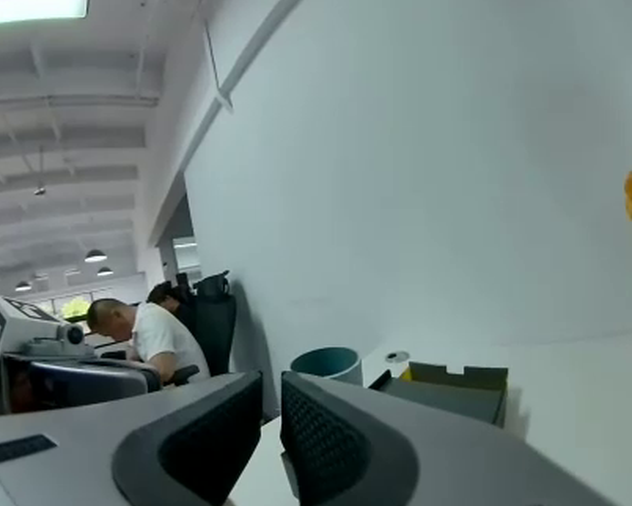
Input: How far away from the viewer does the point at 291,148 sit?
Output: About 88.3 centimeters from the camera.
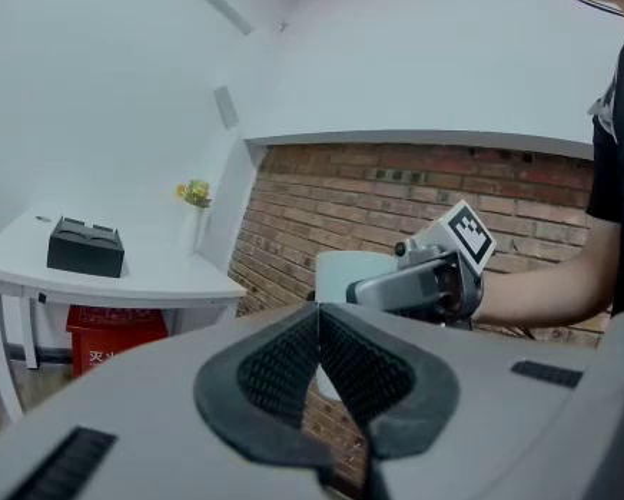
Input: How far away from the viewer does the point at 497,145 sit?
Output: About 46.9 centimeters from the camera.
